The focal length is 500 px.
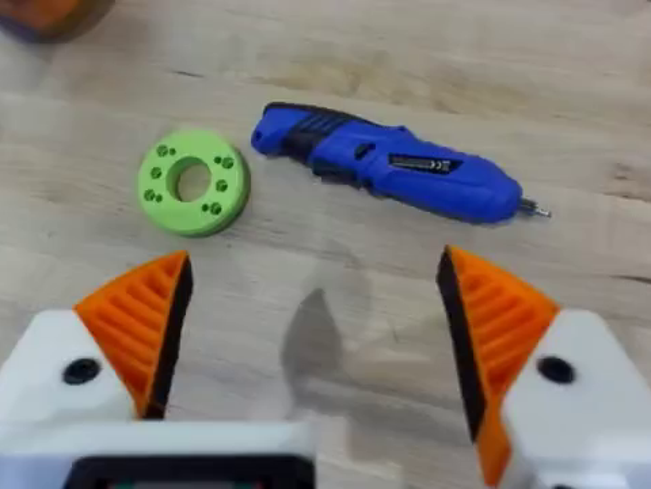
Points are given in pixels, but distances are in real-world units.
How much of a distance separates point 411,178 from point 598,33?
0.676ft

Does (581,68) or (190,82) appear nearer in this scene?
(581,68)

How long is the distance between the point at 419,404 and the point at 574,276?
0.15 meters

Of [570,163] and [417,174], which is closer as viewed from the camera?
[417,174]

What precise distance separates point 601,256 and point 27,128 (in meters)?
0.49

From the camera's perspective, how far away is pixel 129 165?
0.42 m

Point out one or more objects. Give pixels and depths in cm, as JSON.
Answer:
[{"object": "blue screwdriver", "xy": [388, 162], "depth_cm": 35.9}]

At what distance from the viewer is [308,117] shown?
0.38 meters

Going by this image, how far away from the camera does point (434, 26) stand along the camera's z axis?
16.53 inches

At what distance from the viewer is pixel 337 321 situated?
1.265 feet

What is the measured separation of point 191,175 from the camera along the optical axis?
0.41 m

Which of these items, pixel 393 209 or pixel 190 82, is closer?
pixel 393 209

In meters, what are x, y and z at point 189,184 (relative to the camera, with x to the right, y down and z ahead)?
(-0.115, -0.051, 0.414)

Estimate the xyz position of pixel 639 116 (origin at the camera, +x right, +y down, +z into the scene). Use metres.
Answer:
(0.242, -0.099, 0.390)

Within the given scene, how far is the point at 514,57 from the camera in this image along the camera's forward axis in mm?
408

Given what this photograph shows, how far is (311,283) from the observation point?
39.2 centimetres

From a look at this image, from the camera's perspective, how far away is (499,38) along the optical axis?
1.353 feet

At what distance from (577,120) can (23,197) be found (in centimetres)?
47.0
